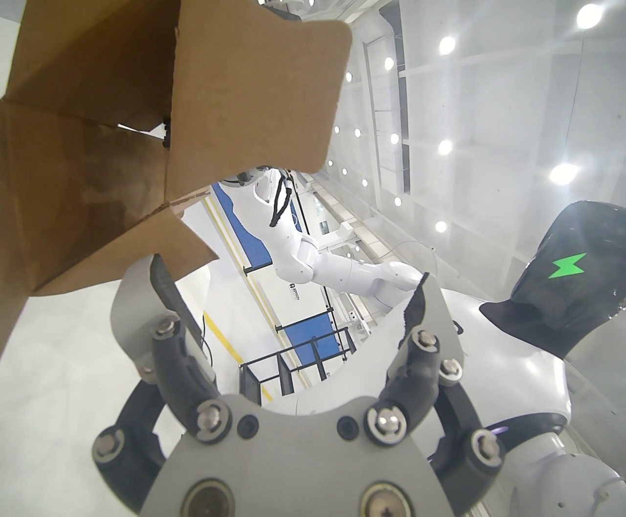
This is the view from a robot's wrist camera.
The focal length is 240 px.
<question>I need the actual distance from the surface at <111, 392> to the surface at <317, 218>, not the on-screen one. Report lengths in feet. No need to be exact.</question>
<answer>20 ft</answer>
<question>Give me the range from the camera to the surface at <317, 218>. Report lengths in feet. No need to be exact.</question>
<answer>20 ft</answer>
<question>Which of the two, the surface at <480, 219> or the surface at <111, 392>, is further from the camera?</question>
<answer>the surface at <480, 219></answer>
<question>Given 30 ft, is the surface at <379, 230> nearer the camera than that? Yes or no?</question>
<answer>yes</answer>
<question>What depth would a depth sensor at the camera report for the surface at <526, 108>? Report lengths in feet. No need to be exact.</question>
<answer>8 ft</answer>
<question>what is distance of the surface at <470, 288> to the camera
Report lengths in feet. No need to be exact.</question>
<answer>14 ft</answer>
